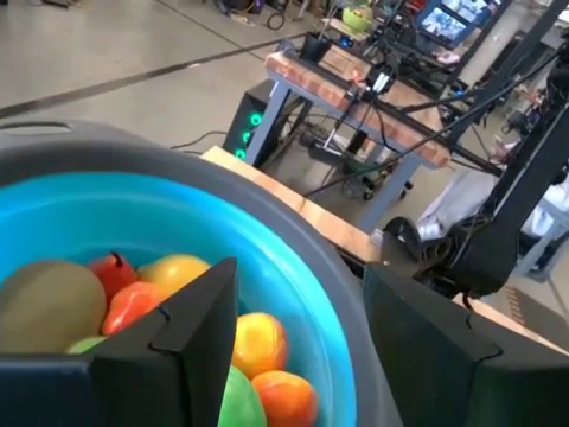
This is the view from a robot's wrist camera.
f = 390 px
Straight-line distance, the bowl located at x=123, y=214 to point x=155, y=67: 10.7 feet.
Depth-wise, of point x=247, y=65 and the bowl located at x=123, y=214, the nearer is the bowl located at x=123, y=214.
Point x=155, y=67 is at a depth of 10.1 feet.
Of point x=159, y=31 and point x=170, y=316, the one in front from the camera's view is point x=170, y=316.
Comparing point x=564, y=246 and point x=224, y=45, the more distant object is point x=224, y=45.
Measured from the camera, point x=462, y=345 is 0.2 feet away.
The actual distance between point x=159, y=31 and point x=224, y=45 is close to 2.6 feet.
